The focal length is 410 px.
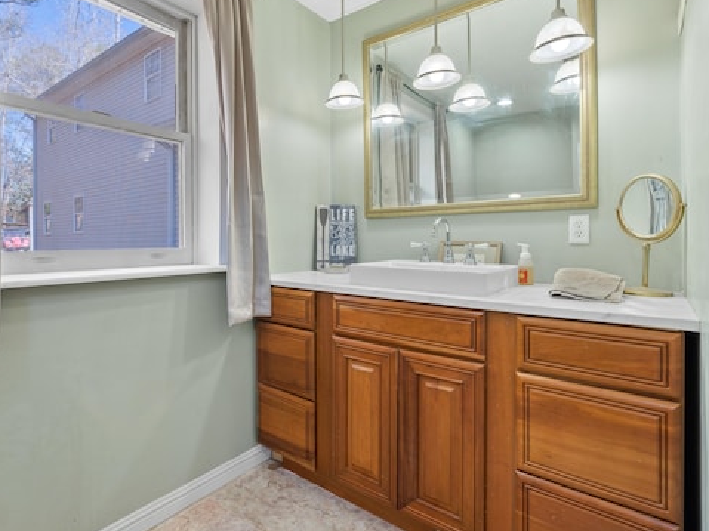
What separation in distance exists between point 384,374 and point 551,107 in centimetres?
127

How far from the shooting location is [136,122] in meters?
1.61

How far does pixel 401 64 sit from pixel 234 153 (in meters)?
1.01

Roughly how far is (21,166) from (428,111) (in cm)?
171

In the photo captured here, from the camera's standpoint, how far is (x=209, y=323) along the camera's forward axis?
5.73 feet

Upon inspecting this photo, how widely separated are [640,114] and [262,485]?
2110 mm

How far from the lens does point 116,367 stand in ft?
4.68

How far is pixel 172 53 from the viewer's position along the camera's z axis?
177cm

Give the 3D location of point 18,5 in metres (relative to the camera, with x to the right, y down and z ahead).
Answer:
(-1.15, -0.89, 1.27)

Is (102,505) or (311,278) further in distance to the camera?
(311,278)

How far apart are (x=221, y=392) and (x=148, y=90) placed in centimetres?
136

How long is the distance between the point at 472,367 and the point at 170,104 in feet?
5.39

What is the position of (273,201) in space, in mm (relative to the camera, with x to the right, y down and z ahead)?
(-421, -325, 2052)

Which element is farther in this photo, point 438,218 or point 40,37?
point 438,218

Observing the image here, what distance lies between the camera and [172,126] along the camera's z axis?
1.76 meters

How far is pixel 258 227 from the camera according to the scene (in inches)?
71.4

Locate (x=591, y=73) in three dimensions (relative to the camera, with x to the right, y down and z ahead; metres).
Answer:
(0.90, -0.74, 1.64)

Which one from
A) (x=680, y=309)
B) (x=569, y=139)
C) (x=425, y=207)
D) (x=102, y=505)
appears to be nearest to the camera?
(x=680, y=309)

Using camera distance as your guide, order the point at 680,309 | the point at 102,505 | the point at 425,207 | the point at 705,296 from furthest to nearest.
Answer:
1. the point at 425,207
2. the point at 102,505
3. the point at 680,309
4. the point at 705,296

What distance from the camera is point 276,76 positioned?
2039 millimetres

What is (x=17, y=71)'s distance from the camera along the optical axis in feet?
4.12

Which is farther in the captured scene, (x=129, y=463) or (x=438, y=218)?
(x=438, y=218)

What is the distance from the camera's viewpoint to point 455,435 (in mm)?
1405
